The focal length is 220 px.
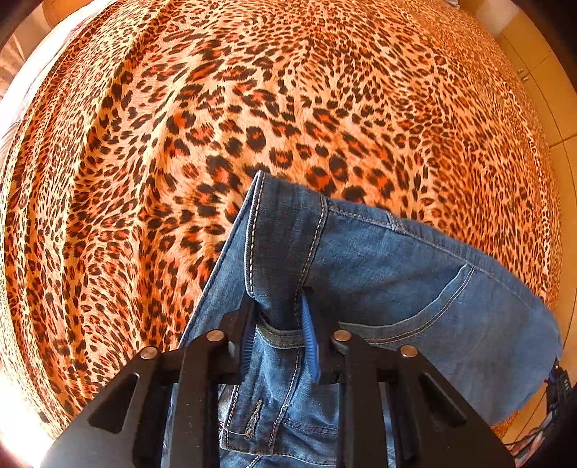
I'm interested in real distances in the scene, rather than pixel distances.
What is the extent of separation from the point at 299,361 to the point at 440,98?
28.0cm

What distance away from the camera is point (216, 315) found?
122mm

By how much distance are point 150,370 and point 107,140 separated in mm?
177

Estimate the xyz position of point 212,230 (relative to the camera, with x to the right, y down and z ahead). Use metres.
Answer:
(-0.041, -0.004, 0.131)

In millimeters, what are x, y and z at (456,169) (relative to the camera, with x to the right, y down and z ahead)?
(162, -64, 150)

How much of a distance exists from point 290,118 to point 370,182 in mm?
71

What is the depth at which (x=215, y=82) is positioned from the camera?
0.137m

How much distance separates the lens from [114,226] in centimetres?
12.7

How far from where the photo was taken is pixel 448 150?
0.496 ft

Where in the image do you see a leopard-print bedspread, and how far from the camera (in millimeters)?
(252, 107), 137 millimeters

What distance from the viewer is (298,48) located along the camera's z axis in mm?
144

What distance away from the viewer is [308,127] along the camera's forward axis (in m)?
0.139

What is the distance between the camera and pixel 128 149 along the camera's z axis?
132mm

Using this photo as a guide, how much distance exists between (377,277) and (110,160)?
214 mm

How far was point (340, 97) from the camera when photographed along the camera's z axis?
5.66 inches
